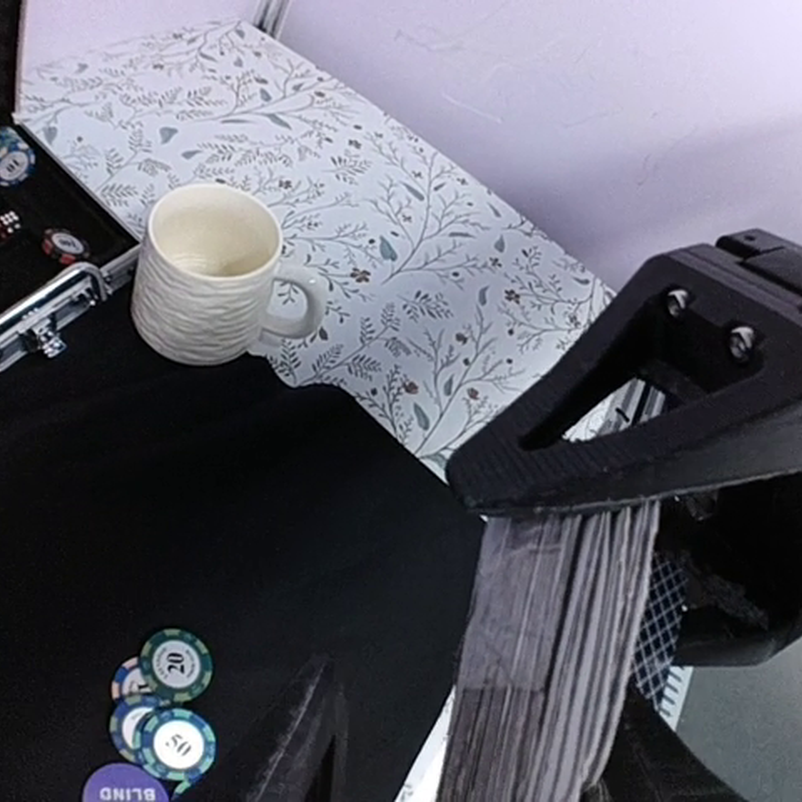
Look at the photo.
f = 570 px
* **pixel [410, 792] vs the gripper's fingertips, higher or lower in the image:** Lower.
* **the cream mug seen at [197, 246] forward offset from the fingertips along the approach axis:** 12.6 in.
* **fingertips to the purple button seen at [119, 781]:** Left by 6.8 in / down by 7.1 in / forward by 1.6 in.
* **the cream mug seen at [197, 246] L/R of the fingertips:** Left.
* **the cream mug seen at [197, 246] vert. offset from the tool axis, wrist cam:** Up by 0.9 in.
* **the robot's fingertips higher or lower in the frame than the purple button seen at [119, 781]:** Higher.
